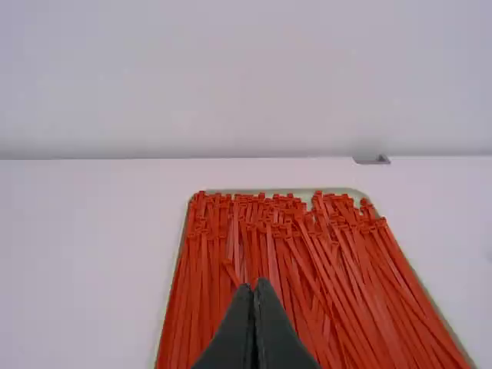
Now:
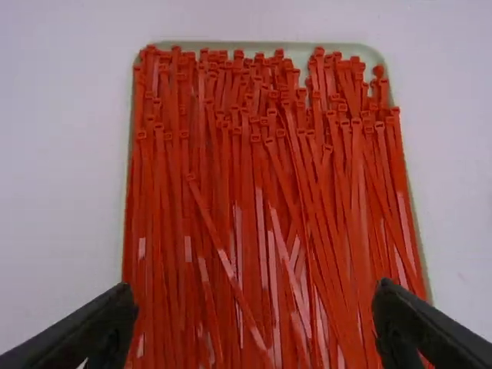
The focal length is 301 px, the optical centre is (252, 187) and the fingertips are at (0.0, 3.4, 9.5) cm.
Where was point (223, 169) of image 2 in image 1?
[253, 256]
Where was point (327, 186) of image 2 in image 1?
[340, 268]
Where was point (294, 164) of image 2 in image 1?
[310, 253]
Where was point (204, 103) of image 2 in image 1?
[238, 219]
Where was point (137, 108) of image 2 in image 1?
[190, 221]
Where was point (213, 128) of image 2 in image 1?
[244, 233]
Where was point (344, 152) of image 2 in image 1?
[349, 246]
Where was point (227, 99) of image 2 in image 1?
[255, 218]
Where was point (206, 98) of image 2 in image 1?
[239, 216]
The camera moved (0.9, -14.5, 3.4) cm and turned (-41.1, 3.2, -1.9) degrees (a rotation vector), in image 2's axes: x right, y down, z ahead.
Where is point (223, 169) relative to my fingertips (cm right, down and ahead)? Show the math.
In image 1: (253, 256)
Lens distortion: small
With the camera's turn undone = (253, 256) rotated by (41.1, -3.2, 1.9) degrees = (236, 25)
Shift in y = 25 - 169 = -144 px
Pixels from centre = 25 - 187 = -162 px
Depth = (focal length × move down - pixels from centre × move ahead) / shift = (301 × (-14.5) - (-162) × 3.4) / (-144) = (-4364.5 - (-550.8)) / (-144) = -3813.7 / (-144) = 26.5 cm
Right of the camera = (x - centre x) × depth / focal length = (223 - 252) × 26.5 / 301 = -2.6 cm
Down from the camera = (y - centre y) × depth / focal length = (169 - 187) × 26.5 / 301 = -1.6 cm
From the fingertips = (right, down, depth) - fingertips = (-2.6, -1.6, 26.5) - (0.0, 3.4, 9.5) = (-2.6, -5.0, 17.0) cm
Between the fingers? no
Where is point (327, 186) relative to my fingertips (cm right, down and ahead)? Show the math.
In image 1: (340, 268)
Lens distortion: small
With the camera's turn undone = (340, 268) rotated by (41.1, -3.2, 1.9) degrees = (328, 43)
Shift in y = 43 - 186 = -143 px
Pixels from centre = 43 - 187 = -144 px
Depth = (focal length × move down - pixels from centre × move ahead) / shift = (301 × (-14.5) - (-144) × 3.4) / (-143) = (-4364.5 - (-489.6)) / (-143) = -3874.9 / (-143) = 27.1 cm
Right of the camera = (x - centre x) × depth / focal length = (327 - 252) × 27.1 / 301 = 6.8 cm
Down from the camera = (y - centre y) × depth / focal length = (186 - 187) × 27.1 / 301 = -0.1 cm
From the fingertips = (right, down, depth) - fingertips = (6.8, -0.1, 27.1) - (0.0, 3.4, 9.5) = (6.8, -3.5, 17.6) cm
Between the fingers? no
